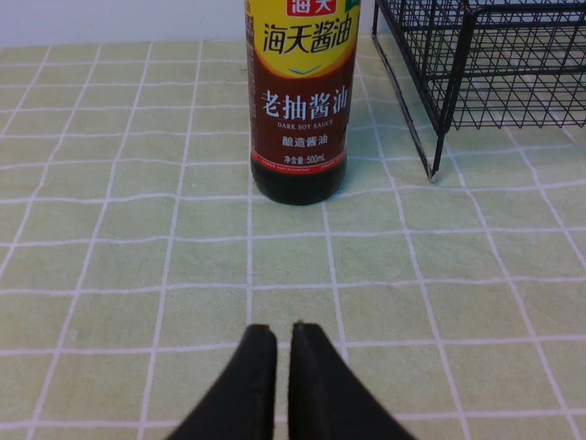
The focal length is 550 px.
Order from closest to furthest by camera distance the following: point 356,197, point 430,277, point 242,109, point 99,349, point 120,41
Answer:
point 99,349 → point 430,277 → point 356,197 → point 242,109 → point 120,41

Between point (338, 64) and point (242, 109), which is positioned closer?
point (338, 64)

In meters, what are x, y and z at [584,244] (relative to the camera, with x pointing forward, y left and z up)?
(0.340, -0.175, -0.015)

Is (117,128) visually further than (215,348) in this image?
Yes

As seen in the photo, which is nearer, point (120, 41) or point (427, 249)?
point (427, 249)

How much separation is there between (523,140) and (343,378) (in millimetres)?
379

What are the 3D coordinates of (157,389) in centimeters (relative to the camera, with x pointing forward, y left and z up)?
(25.6, 6.3, -8.0)

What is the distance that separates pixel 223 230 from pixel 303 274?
60 millimetres

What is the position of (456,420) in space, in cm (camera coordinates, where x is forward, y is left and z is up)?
(25.1, -7.4, -9.0)

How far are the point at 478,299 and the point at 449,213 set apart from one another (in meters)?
0.071

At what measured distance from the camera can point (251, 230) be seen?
339 mm

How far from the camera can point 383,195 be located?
36.9cm

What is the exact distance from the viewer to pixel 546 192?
0.376 metres

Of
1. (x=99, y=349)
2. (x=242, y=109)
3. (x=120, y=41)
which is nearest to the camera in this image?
(x=99, y=349)

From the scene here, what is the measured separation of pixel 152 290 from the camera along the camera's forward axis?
0.985 feet

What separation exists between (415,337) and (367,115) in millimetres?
214

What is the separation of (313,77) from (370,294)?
0.123 meters

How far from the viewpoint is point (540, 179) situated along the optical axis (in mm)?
386

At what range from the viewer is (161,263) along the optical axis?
31.6cm

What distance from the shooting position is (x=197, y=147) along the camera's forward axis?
0.404 m

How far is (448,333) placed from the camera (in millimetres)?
286

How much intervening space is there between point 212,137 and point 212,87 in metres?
0.077

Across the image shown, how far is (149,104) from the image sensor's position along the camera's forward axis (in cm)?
44.9
